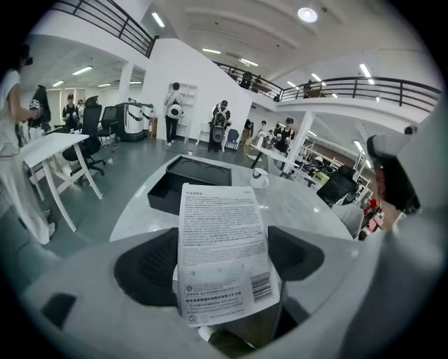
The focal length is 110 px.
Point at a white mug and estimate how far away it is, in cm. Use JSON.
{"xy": [259, 179], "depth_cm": 52.9}
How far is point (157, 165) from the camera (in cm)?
184.8
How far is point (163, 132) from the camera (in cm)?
306.2
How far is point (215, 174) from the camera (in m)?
0.433
